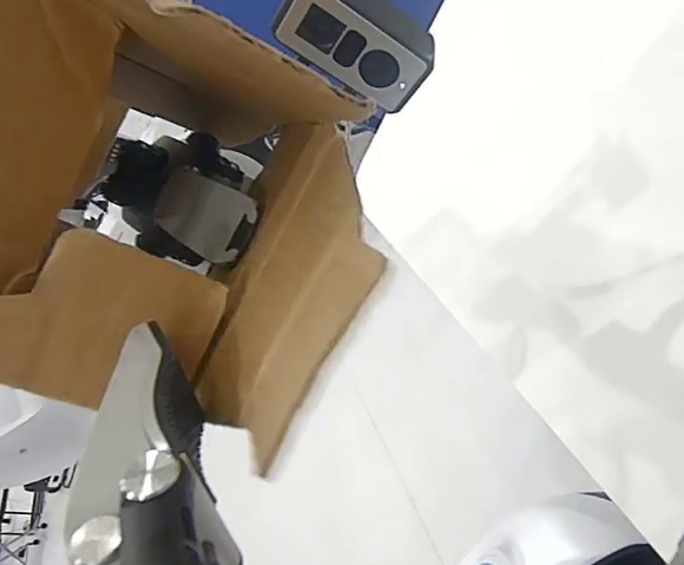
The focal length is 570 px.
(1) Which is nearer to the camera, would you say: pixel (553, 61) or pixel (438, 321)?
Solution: pixel (553, 61)
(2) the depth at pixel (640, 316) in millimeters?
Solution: 334
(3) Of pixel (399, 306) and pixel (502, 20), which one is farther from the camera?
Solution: pixel (399, 306)
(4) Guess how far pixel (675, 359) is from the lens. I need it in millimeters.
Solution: 308
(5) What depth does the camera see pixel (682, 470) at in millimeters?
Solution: 286
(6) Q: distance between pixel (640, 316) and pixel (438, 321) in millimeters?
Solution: 1266
